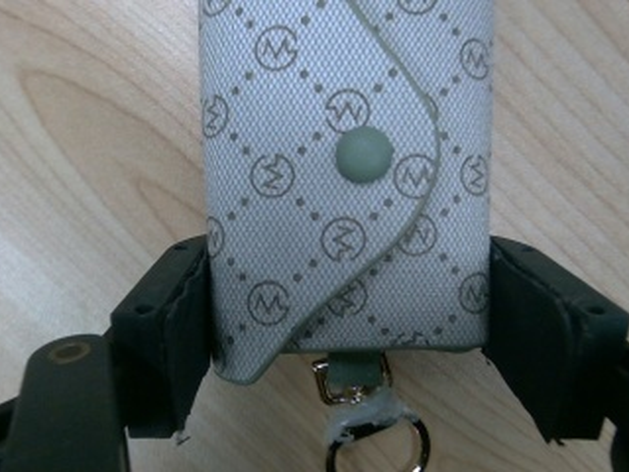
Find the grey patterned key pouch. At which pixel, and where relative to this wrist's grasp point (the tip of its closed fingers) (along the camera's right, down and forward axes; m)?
[348, 168], offset (-0.002, -0.018, -0.041)

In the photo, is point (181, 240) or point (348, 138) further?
point (181, 240)

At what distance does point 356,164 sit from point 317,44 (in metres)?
0.021

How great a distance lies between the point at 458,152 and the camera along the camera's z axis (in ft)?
0.248

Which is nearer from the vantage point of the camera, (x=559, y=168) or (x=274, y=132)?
(x=274, y=132)

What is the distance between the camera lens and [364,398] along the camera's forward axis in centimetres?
9.0

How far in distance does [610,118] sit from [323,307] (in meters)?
0.092

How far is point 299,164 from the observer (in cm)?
7.3

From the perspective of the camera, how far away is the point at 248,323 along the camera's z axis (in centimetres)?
7.8

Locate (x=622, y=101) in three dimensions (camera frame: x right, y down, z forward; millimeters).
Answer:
(79, -35, 109)

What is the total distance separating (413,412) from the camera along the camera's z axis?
0.358 feet

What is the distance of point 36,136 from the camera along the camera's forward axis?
0.107 meters

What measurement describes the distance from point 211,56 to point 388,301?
54 mm

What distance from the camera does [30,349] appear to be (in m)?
0.111

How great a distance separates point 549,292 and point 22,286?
4.78 inches

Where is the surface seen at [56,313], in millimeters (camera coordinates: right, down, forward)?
(-68, 20, 111)

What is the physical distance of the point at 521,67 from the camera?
0.108 metres
